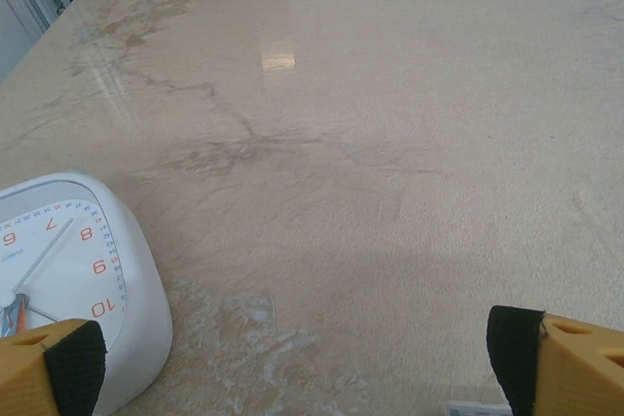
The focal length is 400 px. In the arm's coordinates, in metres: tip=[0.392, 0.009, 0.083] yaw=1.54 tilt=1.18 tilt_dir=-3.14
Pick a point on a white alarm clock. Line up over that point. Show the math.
White alarm clock: pixel (60, 250)
Spot straight below the gripper: (308, 403)
Error right in the image ≈ -0.088 m
Error up in the image ≈ 0.042 m
Image right, in the arm's axes = (cos(yaw), sin(yaw)) = (cos(1.54), sin(1.54)) = (0.031, 1.000)
Image up, in the arm's axes = (-sin(yaw), cos(yaw)) = (-1.000, 0.031)
Move = error right · image right + error up · image up = -0.088 · (0.031, 1.000) + 0.042 · (-1.000, 0.031) = (-0.045, -0.087) m
New position = tip + move = (0.392, 0.009) + (-0.045, -0.087) = (0.347, -0.078) m
Length of the move = √((-0.045)² + (-0.087)²) = 0.098 m
Lined up before the move (within 0.02 m)? 0.098 ≥ 0.02, so no
